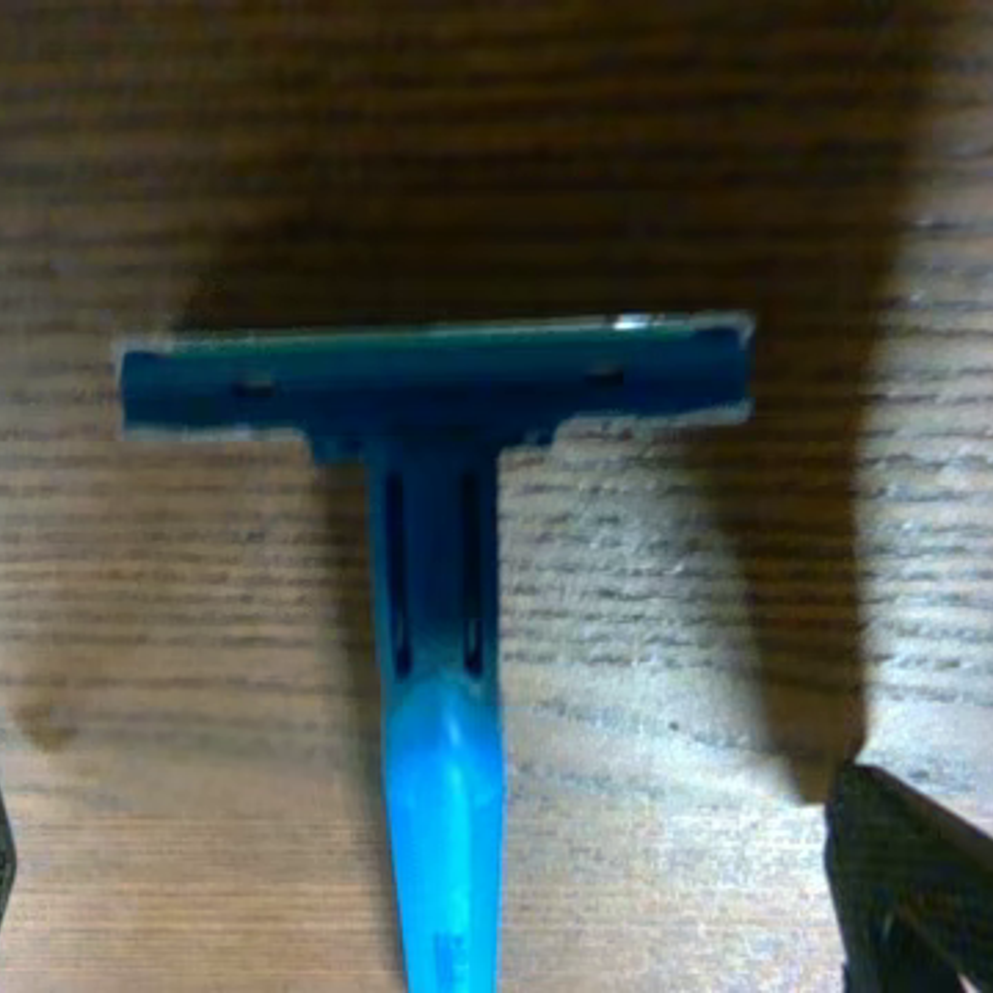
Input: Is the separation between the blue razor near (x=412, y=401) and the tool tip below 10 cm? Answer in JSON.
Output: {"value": true}
